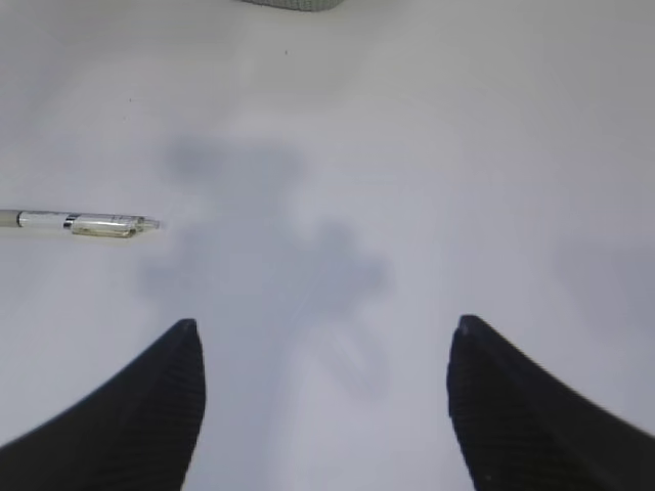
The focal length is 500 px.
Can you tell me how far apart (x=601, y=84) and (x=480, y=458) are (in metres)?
0.397

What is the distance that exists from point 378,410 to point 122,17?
366 millimetres

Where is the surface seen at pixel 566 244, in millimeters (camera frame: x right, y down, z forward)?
(174, 14, 371)

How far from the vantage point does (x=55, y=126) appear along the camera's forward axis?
0.387 metres

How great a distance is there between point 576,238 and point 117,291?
1.094 ft

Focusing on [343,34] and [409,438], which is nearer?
[409,438]

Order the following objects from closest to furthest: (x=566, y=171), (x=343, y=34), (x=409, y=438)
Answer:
(x=409, y=438) < (x=566, y=171) < (x=343, y=34)

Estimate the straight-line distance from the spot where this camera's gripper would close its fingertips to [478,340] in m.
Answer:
0.037

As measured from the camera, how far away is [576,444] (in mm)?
69

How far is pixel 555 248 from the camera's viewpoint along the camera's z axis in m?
0.370

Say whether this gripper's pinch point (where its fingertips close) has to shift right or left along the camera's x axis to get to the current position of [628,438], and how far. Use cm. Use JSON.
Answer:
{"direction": "right", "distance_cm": 4.3}

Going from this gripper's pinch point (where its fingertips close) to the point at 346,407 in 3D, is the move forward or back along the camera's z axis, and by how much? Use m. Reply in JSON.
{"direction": "forward", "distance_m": 0.214}

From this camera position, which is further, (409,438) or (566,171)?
(566,171)

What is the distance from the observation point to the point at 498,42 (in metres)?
0.419

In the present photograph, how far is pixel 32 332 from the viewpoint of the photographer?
344mm

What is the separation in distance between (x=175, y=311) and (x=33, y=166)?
15.7cm

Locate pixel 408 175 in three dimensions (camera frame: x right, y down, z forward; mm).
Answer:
(61, -39, 383)

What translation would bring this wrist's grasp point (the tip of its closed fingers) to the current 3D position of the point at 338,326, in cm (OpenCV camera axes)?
(0.7, 4.5, 22.9)

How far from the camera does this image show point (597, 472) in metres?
0.062

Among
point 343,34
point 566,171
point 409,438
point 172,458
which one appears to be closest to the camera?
point 172,458

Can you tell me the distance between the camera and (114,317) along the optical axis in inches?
13.70

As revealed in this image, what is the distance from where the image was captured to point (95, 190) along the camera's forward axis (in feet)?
1.225

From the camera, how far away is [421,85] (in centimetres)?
40.6

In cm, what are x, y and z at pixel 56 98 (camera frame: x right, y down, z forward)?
(-21.2, -9.9, 39.4)

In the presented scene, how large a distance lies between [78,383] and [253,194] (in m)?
0.173

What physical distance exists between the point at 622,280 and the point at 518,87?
0.551 ft

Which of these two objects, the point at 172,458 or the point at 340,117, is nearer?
the point at 172,458
